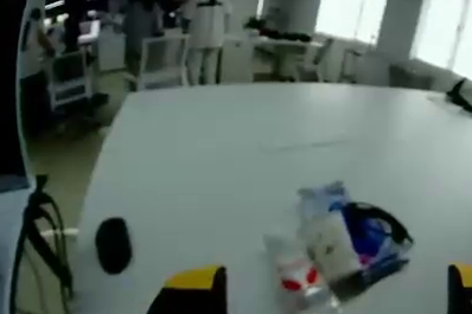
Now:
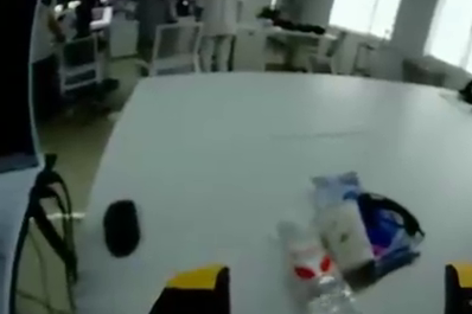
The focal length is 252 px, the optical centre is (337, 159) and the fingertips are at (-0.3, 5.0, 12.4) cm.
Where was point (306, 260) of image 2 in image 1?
[293, 273]
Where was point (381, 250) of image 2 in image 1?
[368, 259]
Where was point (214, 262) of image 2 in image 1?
[210, 264]
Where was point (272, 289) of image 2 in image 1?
[261, 302]
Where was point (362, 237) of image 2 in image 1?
[348, 248]
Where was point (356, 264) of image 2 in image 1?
[343, 275]
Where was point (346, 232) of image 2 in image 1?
[332, 244]
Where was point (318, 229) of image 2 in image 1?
[304, 241]
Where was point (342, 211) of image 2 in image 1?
[327, 223]
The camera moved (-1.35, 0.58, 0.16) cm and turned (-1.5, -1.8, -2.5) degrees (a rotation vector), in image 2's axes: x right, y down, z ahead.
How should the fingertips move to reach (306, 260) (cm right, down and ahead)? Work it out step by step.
Same point in image 1: (293, 273)
Lens distortion: too large to triangulate
Estimated depth ≈ 27.9 cm
Right of the camera ≈ -3.7 cm
Down from the camera ≈ 12.0 cm
From the fingertips = (right, down, depth) - fingertips = (-3.7, 12.0, 27.9) - (-0.3, 5.0, 12.4) = (-3.4, 7.0, 15.5) cm
If I closed now, would that point be between the fingertips? no
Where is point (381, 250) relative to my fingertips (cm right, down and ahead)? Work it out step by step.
Same point in image 1: (368, 259)
Lens distortion: small
Without the rotation = (368, 259) rotated by (1.5, 1.8, 2.5) degrees = (371, 253)
Disparity in x = 371 - 381 = -10 px
Pixels from centre = 371 - 337 = 34 px
Depth = (focal length × move right - pixels from centre × move ahead) / disparity = (252 × (-1.35) - 34 × 0.16) / (-10) = (-340.2 - 5.44) / (-10) = -345.64 / (-10) = 34.6 cm
Right of the camera ≈ 6.3 cm
Down from the camera ≈ 13.3 cm
From the fingertips = (right, down, depth) - fingertips = (6.3, 13.3, 34.6) - (-0.3, 5.0, 12.4) = (6.6, 8.3, 22.2) cm
If I closed now, would that point be between the fingertips? no
